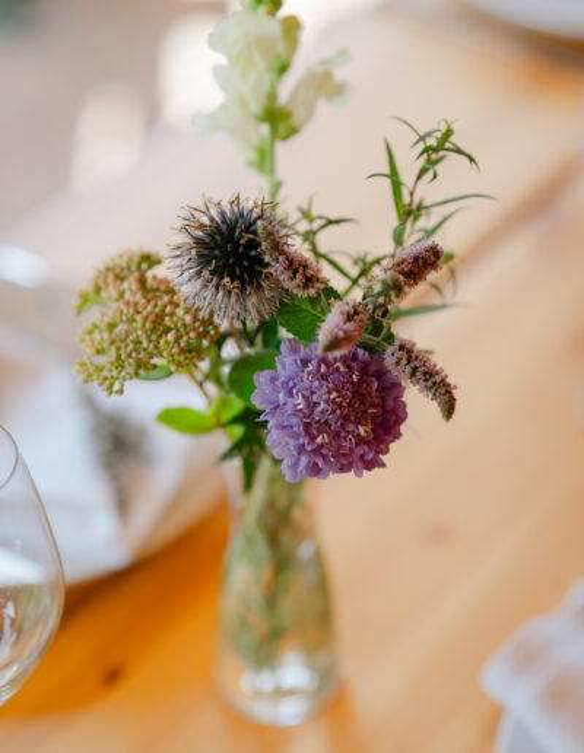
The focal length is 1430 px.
What is the Euclidean distance between the white snapdragon flower located at column 253, row 53 and the green foliage located at column 424, row 175?
8.2 centimeters
I want to know how far the glass bud vase located at column 275, row 607 is from the camera.
65.7 centimeters
Which is nearer in depth, the vase base or the green foliage located at column 424, row 175?
the green foliage
How far does the white snapdragon flower located at column 253, row 53 lie from the point of view of this shot?
53.0 centimeters
So how far is the vase base located at column 279, row 693 from the spot at column 186, row 282?
27.9 centimeters
what's the real distance the glass bud vase located at column 275, row 607 to the spot at column 524, row 349
31.3 centimeters
